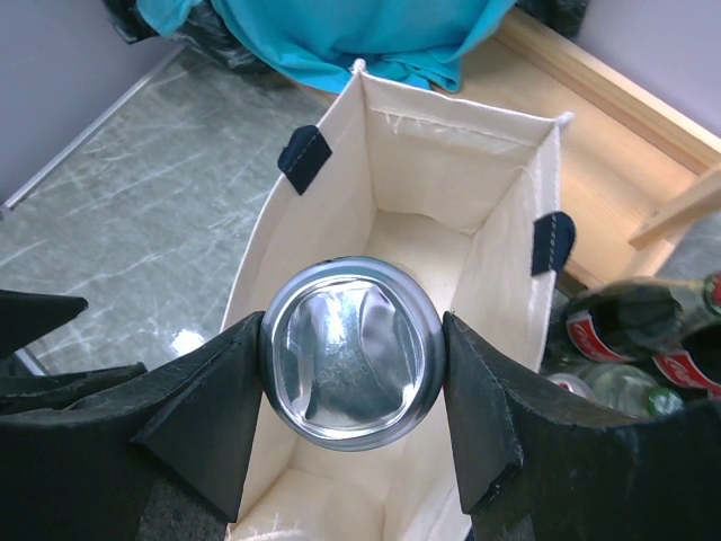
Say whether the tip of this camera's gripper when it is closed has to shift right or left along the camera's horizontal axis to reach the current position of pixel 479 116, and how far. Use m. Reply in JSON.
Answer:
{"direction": "right", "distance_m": 0.078}

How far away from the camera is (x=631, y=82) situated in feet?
1.677

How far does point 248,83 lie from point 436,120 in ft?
1.270

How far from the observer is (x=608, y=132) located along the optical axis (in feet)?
1.799

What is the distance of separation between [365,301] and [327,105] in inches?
20.27

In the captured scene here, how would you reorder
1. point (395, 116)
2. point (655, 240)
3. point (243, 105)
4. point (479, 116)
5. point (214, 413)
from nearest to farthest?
point (214, 413), point (479, 116), point (395, 116), point (655, 240), point (243, 105)

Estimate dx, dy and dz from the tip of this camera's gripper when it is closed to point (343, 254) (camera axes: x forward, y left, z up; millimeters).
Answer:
(296, 21, 32)

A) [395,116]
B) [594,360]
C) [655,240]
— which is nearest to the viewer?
[395,116]

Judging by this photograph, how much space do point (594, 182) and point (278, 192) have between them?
42.1cm

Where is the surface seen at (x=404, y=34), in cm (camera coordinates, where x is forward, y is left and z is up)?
(50.5, -4.1, 26.8)

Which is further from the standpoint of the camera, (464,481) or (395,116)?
(395,116)

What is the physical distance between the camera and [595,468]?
48mm

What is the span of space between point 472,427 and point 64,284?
23.66 inches

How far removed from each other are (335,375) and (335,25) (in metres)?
0.473

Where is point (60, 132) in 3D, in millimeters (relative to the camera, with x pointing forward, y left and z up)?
(596, 420, 184)

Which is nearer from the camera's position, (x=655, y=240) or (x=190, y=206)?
(x=655, y=240)

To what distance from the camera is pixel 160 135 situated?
0.584 meters

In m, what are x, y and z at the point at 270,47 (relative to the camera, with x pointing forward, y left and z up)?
(0.490, 0.109, 0.245)

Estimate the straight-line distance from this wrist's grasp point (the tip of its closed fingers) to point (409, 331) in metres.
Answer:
0.034

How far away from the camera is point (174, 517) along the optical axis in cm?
7.8

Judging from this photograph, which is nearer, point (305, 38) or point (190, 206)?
point (305, 38)

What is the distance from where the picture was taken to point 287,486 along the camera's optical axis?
40.8 cm

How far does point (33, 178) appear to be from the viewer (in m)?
0.588

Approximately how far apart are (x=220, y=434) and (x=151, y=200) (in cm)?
54.2

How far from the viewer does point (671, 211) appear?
1.454 ft

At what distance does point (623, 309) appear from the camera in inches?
12.16

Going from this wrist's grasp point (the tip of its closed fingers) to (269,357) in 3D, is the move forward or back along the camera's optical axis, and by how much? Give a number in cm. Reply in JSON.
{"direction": "back", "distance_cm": 2.6}
